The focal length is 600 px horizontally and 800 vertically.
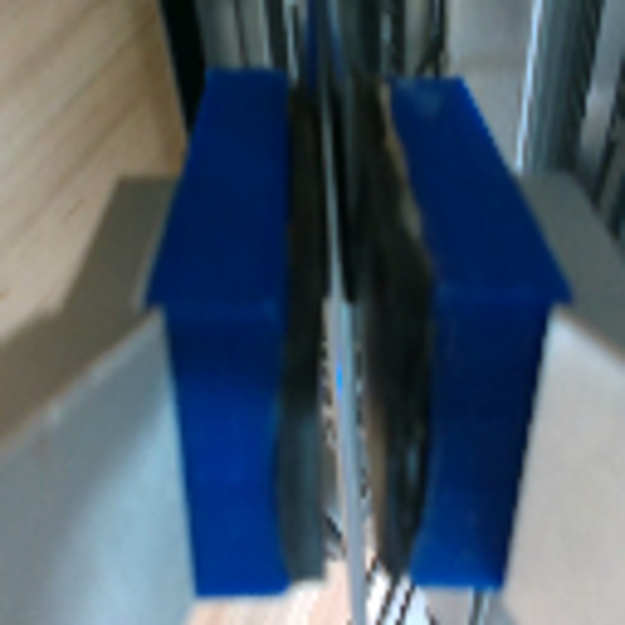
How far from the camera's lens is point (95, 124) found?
0.575 ft

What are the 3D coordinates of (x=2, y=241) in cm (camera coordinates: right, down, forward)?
(-8.3, -1.4, 16.3)

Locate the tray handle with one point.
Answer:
(344, 339)

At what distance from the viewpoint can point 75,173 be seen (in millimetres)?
174

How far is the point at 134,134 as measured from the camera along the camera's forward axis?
0.184 meters

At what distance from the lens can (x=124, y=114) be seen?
18.0 cm

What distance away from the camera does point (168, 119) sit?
0.190 meters

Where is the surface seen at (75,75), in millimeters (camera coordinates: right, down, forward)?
(-66, -49, 168)

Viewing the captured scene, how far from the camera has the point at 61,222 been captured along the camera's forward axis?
0.174 m

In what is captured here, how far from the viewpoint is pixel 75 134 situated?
0.565 ft

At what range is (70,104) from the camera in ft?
0.556

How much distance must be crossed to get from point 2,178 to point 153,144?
4.5 centimetres
